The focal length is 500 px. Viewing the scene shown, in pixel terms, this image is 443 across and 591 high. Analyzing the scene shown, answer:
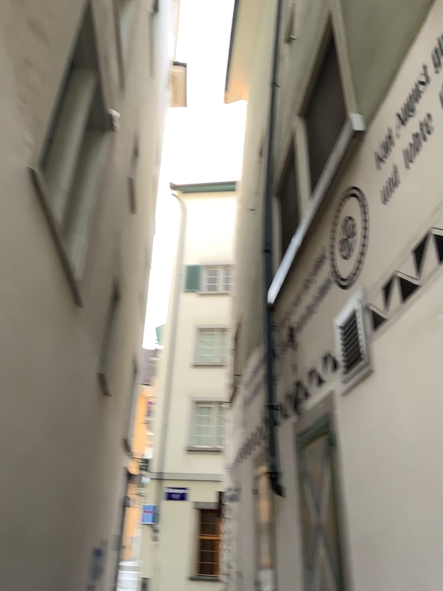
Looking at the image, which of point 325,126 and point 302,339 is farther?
point 302,339

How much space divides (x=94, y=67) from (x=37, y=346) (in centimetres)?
280

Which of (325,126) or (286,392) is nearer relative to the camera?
(325,126)

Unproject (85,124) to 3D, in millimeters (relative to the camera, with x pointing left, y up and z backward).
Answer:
(1334, 1646, -4820)

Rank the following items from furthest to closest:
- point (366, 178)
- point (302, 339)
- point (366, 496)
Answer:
point (302, 339) > point (366, 178) > point (366, 496)

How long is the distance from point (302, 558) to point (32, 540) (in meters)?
2.11

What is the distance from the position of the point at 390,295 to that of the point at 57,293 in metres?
2.48

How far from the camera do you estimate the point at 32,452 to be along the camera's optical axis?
3.49 m

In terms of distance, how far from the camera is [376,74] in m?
2.99

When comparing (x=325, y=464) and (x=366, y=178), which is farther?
(x=325, y=464)

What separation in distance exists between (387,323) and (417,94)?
1173mm

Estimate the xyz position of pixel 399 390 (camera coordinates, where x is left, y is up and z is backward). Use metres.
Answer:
(-0.88, -0.48, -2.45)

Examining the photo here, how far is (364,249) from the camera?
3.05 metres

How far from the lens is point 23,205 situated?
2822mm

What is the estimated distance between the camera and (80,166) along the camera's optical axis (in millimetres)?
4840

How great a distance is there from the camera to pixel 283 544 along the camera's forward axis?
15.0ft

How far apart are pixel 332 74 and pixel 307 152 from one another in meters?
0.80

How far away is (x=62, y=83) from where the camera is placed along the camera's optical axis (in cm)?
428

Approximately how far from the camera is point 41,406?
3641mm

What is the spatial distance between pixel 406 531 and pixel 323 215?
232cm

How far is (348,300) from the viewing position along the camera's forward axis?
10.5 ft

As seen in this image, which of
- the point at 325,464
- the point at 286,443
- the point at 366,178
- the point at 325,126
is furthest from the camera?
the point at 286,443

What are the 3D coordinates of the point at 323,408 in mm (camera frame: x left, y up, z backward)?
(-748, -853, -3684)
